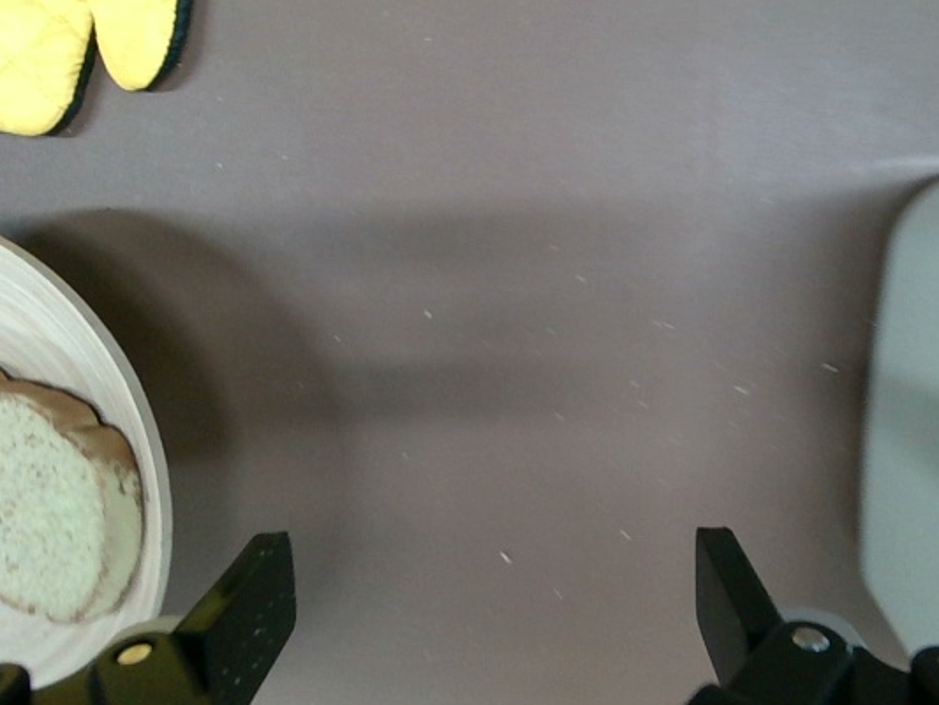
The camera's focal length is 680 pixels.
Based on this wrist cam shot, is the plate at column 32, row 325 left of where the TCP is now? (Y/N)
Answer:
Y.
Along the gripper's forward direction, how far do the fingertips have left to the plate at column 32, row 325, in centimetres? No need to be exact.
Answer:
17 centimetres.
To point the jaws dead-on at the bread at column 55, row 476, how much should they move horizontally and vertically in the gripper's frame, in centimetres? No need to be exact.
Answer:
Left: 23 centimetres / down: 5 centimetres.
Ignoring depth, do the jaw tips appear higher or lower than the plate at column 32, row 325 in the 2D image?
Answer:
Lower.
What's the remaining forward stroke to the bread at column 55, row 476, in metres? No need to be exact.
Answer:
0.17 metres.
